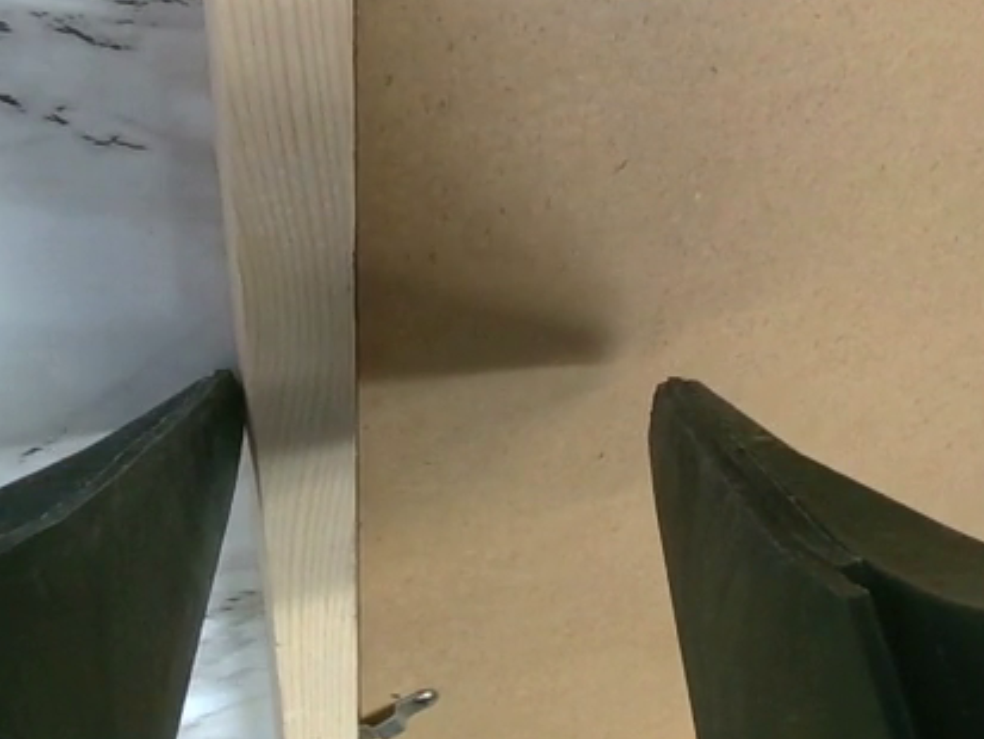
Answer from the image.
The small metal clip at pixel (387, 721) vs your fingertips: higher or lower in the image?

lower

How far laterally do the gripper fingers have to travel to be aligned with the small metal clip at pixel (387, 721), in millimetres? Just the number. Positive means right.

-18

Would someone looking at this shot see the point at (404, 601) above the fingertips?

no

